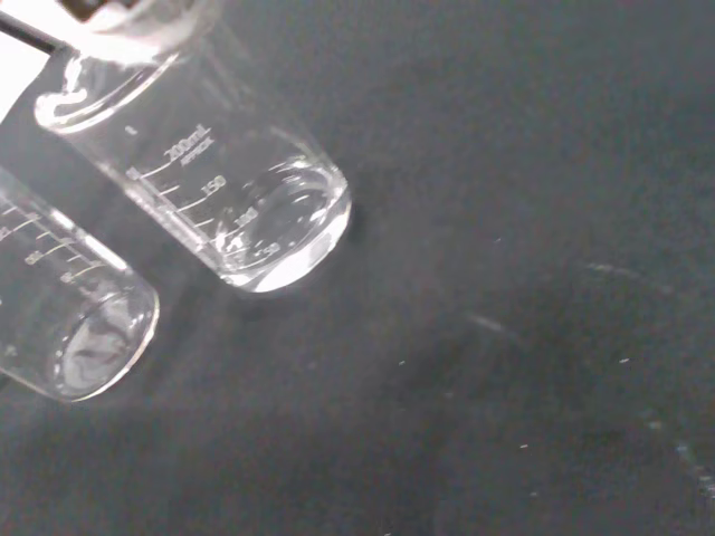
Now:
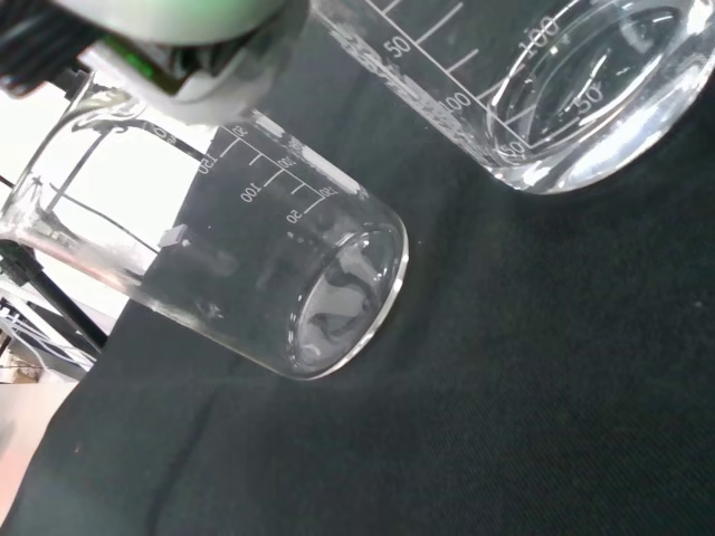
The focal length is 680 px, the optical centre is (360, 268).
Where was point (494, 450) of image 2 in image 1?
[202, 443]
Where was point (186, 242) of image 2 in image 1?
out of view
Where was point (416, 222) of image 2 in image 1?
[166, 293]
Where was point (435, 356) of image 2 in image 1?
[172, 387]
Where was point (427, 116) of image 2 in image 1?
[181, 238]
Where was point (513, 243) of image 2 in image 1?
[228, 318]
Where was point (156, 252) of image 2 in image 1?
out of view
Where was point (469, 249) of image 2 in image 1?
[201, 317]
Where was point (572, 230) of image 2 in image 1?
[261, 315]
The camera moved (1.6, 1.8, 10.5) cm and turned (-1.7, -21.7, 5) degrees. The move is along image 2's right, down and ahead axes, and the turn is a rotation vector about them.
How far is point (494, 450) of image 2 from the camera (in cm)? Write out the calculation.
Match in image 1: (202, 443)
Lens distortion: small
With the camera's turn undone = (202, 443) rotated by (1.7, 21.7, -5) degrees = (478, 421)
Disparity in y = 421 − 450 = -29 px
Pixels from centre = 421 − 268 = 153 px
Depth = (focal length × move down − pixels from centre × move ahead) ÷ disparity = (680 × 1.8 − 153 × 10.5) ÷ (-29) = (1224 − 1606.5) ÷ (-29) = -382.5 ÷ (-29) = 13.2 cm
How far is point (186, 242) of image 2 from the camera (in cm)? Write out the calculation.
Match in image 1: out of view, so can't triangulate
Depth by eye ≈ 17.7 cm
